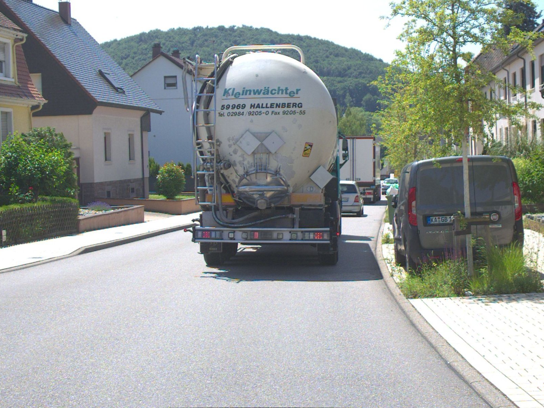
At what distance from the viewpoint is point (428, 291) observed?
15668 millimetres

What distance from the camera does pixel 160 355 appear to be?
10.6 meters

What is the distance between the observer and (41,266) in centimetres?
2197

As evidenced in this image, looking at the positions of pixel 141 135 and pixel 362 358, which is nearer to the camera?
pixel 362 358

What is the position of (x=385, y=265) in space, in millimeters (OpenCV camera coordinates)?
(2158, 1157, 22218)

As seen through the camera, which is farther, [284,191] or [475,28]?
[284,191]

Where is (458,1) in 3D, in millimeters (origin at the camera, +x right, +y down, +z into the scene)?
(2592, -2794, 16222)

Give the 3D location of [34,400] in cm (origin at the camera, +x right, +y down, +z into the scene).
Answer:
(-171, 141, 836)

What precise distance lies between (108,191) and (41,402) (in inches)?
1697

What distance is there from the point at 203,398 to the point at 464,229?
8.16 m

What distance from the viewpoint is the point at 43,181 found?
3267 centimetres

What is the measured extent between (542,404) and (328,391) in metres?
1.62

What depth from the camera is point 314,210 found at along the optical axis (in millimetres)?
19698

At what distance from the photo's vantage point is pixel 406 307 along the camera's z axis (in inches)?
586

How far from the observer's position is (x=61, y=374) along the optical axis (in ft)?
31.3

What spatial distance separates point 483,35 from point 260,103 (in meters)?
4.46

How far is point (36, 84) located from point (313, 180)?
2443 cm

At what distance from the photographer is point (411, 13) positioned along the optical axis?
16.3 meters

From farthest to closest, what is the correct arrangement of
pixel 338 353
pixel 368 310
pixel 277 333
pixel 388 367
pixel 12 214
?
pixel 12 214 > pixel 368 310 > pixel 277 333 > pixel 338 353 > pixel 388 367

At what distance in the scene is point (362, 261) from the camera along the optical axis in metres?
23.4

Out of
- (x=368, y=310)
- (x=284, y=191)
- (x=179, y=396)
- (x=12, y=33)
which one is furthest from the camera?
(x=12, y=33)

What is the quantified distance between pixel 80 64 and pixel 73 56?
62 centimetres

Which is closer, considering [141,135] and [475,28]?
[475,28]
